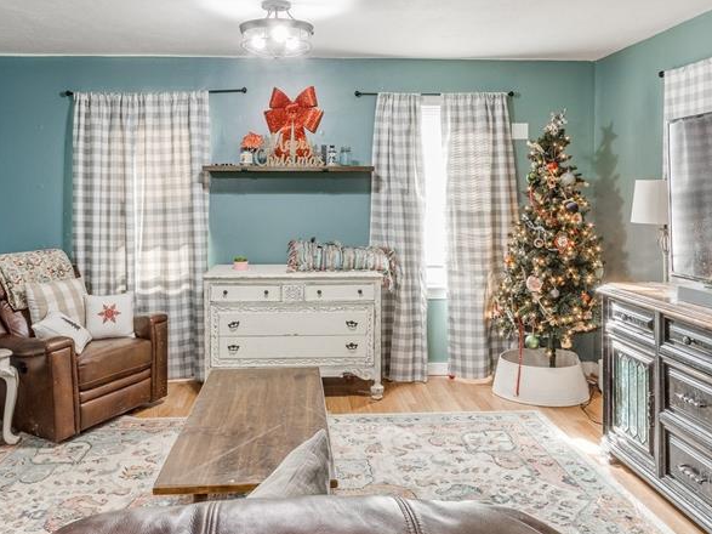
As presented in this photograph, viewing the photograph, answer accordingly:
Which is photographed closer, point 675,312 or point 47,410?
point 675,312

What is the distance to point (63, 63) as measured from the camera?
4461 mm

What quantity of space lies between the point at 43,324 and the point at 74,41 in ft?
6.43

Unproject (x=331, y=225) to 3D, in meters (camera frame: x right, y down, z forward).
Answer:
(-0.20, -0.36, 4.86)

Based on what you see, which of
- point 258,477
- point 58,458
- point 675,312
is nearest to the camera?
point 258,477

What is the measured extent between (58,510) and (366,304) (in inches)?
90.4

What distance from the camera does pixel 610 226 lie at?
4782mm

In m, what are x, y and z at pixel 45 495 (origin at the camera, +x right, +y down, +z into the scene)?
(-1.53, 1.10, 3.04)

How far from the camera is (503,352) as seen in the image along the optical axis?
484 cm

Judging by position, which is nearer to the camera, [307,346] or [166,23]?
[166,23]

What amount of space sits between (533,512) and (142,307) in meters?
3.12

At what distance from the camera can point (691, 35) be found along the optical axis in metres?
3.61

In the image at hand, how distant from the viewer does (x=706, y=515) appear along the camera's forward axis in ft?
9.09

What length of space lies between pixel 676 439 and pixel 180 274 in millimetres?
3379

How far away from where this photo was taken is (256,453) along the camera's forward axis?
7.83 ft

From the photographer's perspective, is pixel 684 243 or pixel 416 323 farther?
pixel 416 323

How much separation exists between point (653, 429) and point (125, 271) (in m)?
3.63

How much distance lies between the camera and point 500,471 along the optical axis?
339 cm

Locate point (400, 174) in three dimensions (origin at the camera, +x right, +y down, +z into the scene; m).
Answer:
(0.35, -0.75, 4.76)

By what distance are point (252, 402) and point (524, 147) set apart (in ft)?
10.4

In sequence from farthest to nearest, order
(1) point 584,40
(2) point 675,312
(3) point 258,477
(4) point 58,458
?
(1) point 584,40, (4) point 58,458, (2) point 675,312, (3) point 258,477

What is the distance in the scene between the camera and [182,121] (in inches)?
179

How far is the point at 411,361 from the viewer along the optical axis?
490cm
